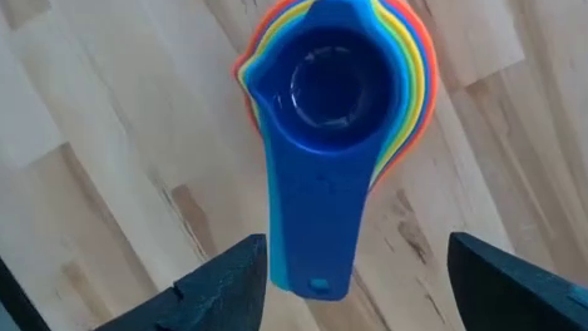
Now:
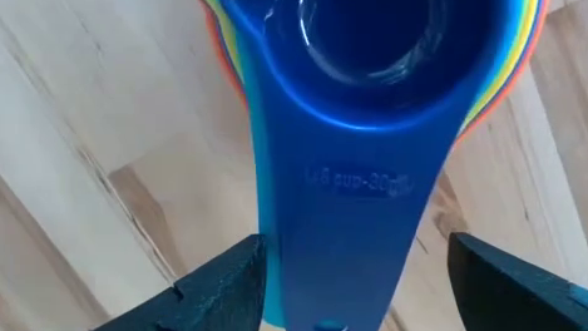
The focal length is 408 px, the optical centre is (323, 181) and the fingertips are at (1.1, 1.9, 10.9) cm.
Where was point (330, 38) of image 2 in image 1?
[312, 108]
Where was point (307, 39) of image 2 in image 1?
[296, 104]
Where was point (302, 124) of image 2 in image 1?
[294, 152]
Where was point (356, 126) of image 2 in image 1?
[324, 152]
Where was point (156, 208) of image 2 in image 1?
[201, 216]
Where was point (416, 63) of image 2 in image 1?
[355, 116]
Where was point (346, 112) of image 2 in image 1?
[318, 145]
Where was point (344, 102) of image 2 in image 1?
[317, 139]
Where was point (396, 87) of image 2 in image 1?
[345, 130]
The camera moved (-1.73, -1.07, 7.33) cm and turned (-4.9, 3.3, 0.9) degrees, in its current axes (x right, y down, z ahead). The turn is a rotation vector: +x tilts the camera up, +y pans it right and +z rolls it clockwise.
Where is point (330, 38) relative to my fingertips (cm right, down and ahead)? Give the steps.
Match in image 1: (312, 108)
Lens distortion: small
With the camera's turn undone = (312, 108) rotated by (4.9, -3.3, -0.9) degrees = (287, 71)
Shift in x = 287 - 330 = -43 px
Pixels from centre = 287 - 323 = -36 px
Depth = (focal length × move right - pixels from centre × move ahead) / shift = (408 × (-1.73) - (-36) × 7.33) / (-43) = (-705.84 - (-263.88)) / (-43) = -441.96 / (-43) = 10.3 cm
Right of the camera = (x - centre x) × depth / focal length = (330 - 323) × 10.3 / 408 = 0.2 cm
Down from the camera = (y - centre y) × depth / focal length = (38 - 181) × 10.3 / 408 = -3.6 cm
Offset = (right, down, depth) - fingertips = (0.2, -3.6, 10.3) - (1.1, 1.9, 10.9) = (-0.9, -5.5, -0.6) cm
Between the fingers? no
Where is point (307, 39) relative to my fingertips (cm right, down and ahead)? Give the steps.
Match in image 1: (296, 104)
Lens distortion: small
With the camera's turn undone = (296, 104) rotated by (4.9, -3.3, -0.9) degrees = (270, 67)
Shift in x = 270 - 307 = -37 px
Pixels from centre = 270 - 323 = -53 px
Depth = (focal length × move right - pixels from centre × move ahead) / shift = (408 × (-1.73) - (-53) × 7.33) / (-37) = (-705.84 - (-388.49)) / (-37) = -317.35 / (-37) = 8.6 cm
Right of the camera = (x - centre x) × depth / focal length = (307 - 323) × 8.6 / 408 = -0.3 cm
Down from the camera = (y - centre y) × depth / focal length = (39 - 181) × 8.6 / 408 = -3.0 cm
Offset = (right, down, depth) - fingertips = (-0.3, -3.0, 8.6) - (1.1, 1.9, 10.9) = (-1.4, -4.9, -2.3) cm
Between the fingers? no
